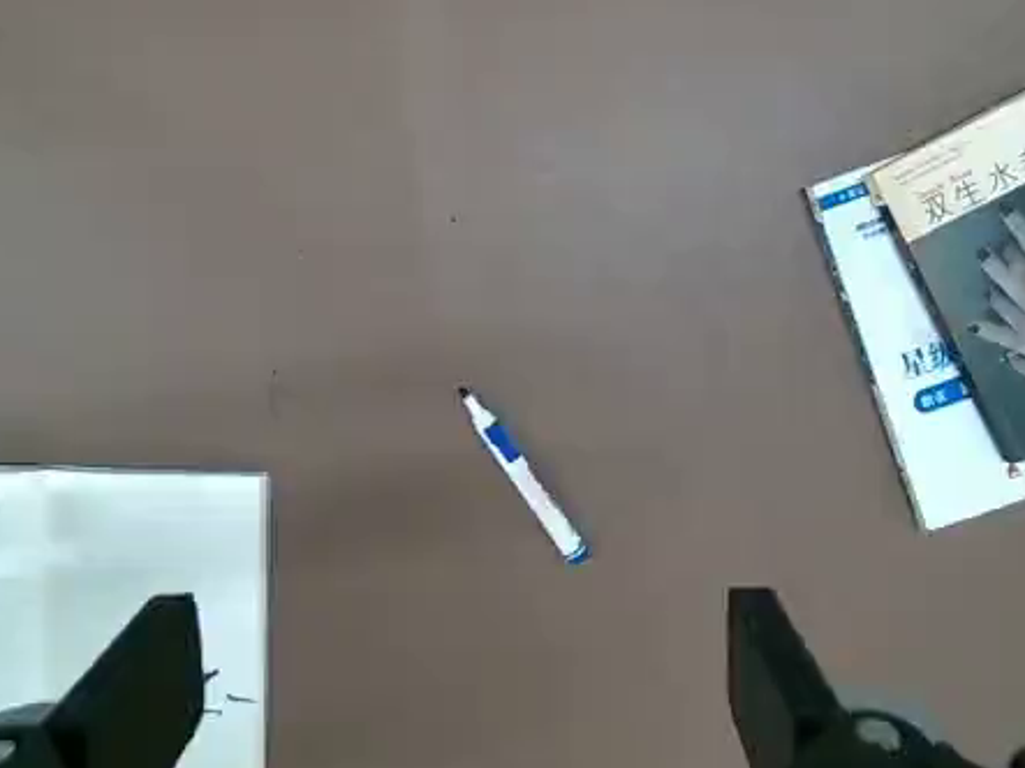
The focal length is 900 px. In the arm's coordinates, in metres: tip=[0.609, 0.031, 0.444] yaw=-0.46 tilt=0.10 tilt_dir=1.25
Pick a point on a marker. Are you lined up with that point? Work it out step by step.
Marker: pixel (524, 477)
Going straight down, the gripper lands at: (520, 355)
Error right in the picture: about 0.002 m
Error up in the picture: about -0.079 m
Picture right, in the arm's axes = (cos(yaw), sin(yaw)) = (cos(-0.46), sin(-0.46)) = (0.896, -0.444)
Picture up, in the arm's axes = (-sin(yaw), cos(yaw)) = (0.444, 0.896)
Move = error right * picture right + error up * picture up = 0.002 * (0.896, -0.444) + (-0.079) * (0.444, 0.896) = (-0.033, -0.072) m
New position = tip + move = (0.609, 0.031) + (-0.033, -0.072) = (0.576, -0.041) m
Length of the move = sqrt((-0.033)^2 + (-0.072)^2) = 0.079 m
Lined up (within 0.02 m)? 0.079 >= 0.02, so no
